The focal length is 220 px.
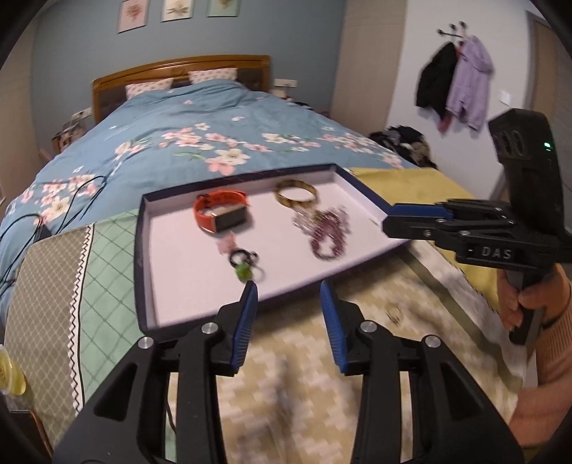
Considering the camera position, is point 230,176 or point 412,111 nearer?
point 230,176

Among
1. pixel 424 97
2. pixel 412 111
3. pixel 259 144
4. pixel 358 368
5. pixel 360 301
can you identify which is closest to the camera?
pixel 358 368

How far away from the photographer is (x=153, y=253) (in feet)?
0.671

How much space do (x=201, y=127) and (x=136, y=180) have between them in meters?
0.461

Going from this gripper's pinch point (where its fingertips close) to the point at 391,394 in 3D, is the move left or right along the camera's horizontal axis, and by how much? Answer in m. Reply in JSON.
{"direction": "right", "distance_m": 0.029}

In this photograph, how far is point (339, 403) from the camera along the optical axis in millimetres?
119

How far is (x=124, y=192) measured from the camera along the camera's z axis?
14.67 inches

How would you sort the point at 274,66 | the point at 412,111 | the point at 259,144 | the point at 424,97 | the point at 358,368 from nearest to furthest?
the point at 358,368 → the point at 259,144 → the point at 424,97 → the point at 412,111 → the point at 274,66

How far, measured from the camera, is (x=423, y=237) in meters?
0.141

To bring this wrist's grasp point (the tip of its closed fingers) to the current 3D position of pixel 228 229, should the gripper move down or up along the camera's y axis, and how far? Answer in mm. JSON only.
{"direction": "up", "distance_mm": 35}

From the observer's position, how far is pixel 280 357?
0.146 meters

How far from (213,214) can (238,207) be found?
2.8 cm

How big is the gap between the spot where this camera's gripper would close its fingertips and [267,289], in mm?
68

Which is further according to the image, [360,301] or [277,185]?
[277,185]

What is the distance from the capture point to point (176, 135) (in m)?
0.618

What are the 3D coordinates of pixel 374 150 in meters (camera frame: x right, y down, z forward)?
(0.357, -0.330, 0.829)

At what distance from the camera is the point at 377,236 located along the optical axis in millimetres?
267

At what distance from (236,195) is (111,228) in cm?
18.0

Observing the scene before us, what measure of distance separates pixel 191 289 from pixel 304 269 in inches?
4.36

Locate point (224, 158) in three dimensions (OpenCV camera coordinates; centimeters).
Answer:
(-16.5, -18.4, 53.1)

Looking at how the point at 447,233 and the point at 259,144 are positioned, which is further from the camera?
the point at 259,144

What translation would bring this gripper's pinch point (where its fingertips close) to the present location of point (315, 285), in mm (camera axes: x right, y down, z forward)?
(22, 11, 45)

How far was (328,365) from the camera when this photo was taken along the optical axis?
14.4 cm

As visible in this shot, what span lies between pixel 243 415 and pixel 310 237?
7.64 inches

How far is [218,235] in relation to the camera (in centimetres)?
23.8

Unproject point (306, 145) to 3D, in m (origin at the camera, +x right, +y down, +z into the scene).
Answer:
(0.067, -0.314, 0.773)

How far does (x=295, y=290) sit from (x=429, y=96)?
5.793ft
